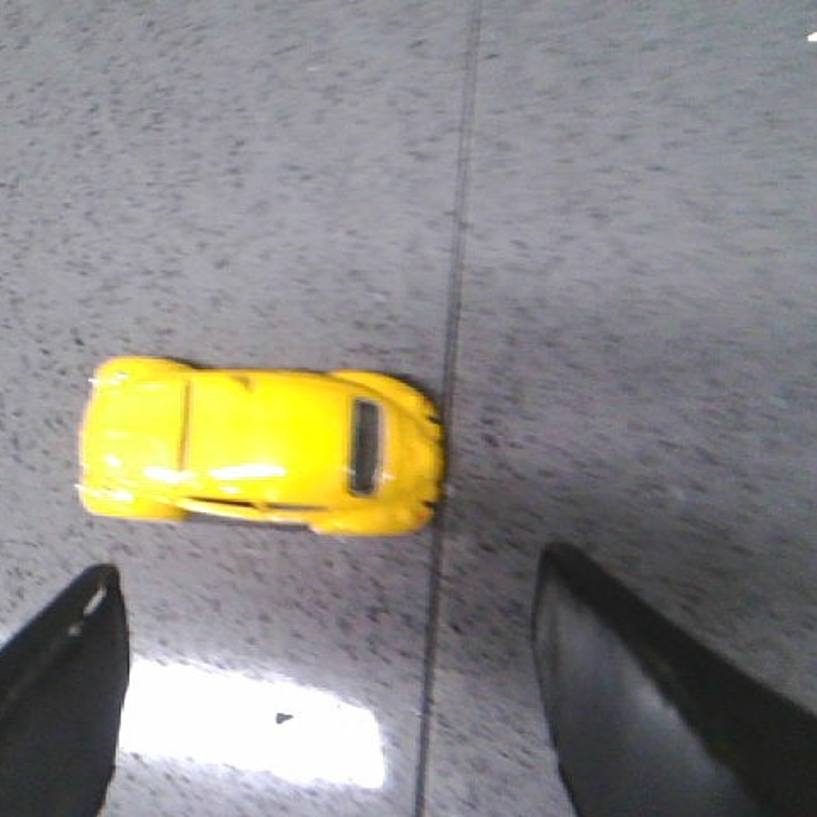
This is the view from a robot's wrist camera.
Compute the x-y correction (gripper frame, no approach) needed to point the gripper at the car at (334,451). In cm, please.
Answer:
It's 0.1 cm left and 2.2 cm down.
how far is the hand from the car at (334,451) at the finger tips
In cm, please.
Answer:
10.5 cm in a straight line.
